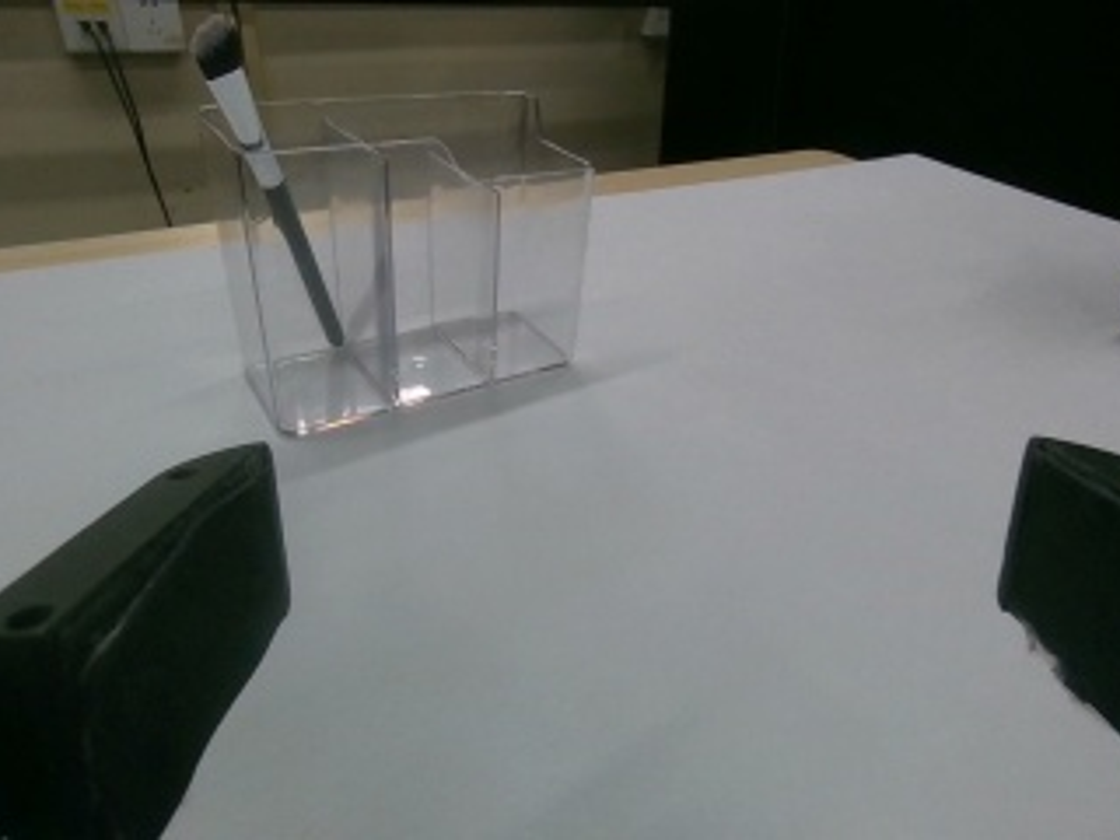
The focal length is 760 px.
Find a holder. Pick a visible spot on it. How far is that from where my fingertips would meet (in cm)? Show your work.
Where the fingertips would meet: at (633, 470), depth: about 11.4 cm
Holder: at (439, 197), depth: about 25.3 cm
Forward = object depth - fingertip depth = 25.3 - 11.4 = 13.9 cm
Right of the fingertips: about -5.3 cm
Down from the fingertips: about -8.1 cm
Distance = sqrt(forward^2 + right^2 + down^2) = sqrt(13.9^2 + (-5.3)^2 + (-8.1)^2) = 16.9 cm
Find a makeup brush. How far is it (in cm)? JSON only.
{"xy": [218, 40], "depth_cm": 18.7}
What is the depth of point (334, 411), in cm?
27.3
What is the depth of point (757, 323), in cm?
38.2
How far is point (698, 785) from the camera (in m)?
0.18
